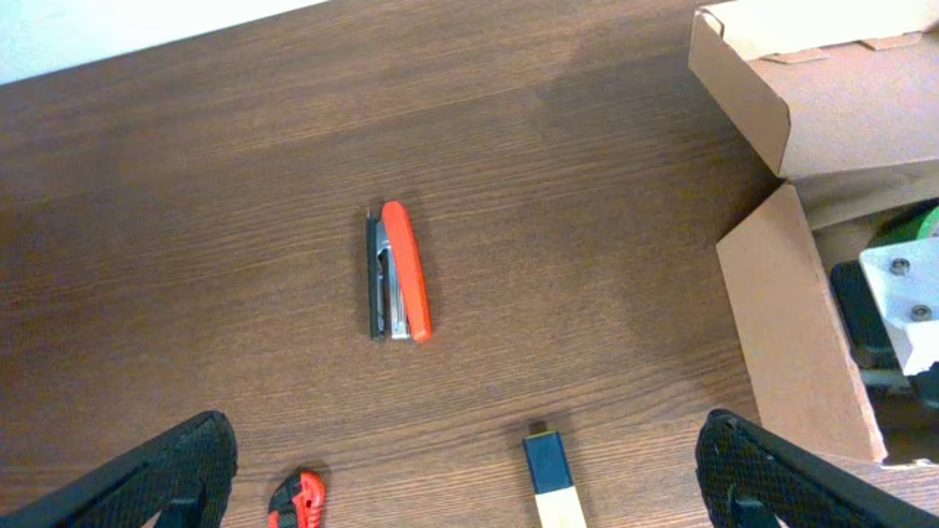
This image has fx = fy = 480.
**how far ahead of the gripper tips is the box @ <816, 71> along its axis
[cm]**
23.4 centimetres.

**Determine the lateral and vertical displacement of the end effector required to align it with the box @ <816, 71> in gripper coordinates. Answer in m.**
Right 0.207 metres, up 0.053 metres.

